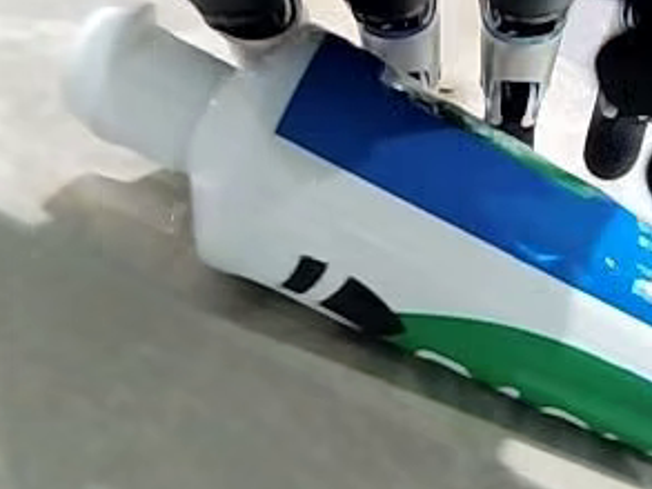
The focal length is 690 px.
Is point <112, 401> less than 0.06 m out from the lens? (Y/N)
N

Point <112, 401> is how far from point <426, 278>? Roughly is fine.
0.07 m

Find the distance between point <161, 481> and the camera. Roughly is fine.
0.15 m

